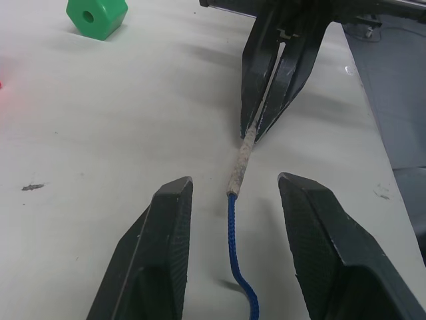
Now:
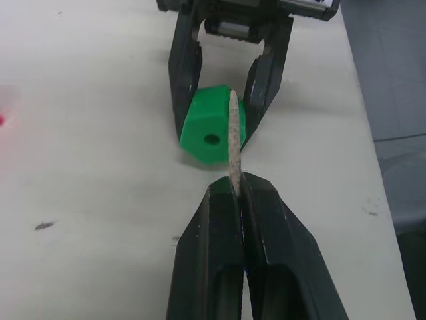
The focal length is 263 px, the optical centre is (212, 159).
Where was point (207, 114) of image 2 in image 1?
moved
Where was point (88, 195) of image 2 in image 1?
[84, 160]
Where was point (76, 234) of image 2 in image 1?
[68, 197]
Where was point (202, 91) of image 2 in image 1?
moved
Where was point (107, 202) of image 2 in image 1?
[105, 168]
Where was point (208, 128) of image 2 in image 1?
moved
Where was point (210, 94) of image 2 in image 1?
moved
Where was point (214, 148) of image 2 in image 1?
moved
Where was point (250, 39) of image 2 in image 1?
moved
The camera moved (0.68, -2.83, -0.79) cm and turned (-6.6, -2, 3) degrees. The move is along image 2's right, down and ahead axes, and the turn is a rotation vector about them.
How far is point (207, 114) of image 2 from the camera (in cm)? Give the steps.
In image 1: it moved, so can't triangulate
Depth ≈ 12.3 cm
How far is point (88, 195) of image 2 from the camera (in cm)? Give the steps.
In image 1: (84, 160)
Lens distortion: small
With the camera's turn undone = (84, 160) rotated by (6.6, 2, -3) degrees = (94, 136)
Disparity in y = 136 - 195 = -59 px
Pixels from centre = 136 - 159 = -23 px
Depth = (focal length · move down - pixels from centre · move ahead) / disparity = (263 · (-2.83) - (-23) · (-0.79)) / (-59) = (-744.29 - 18.17) / (-59) = -762.46 / (-59) = 12.9 cm
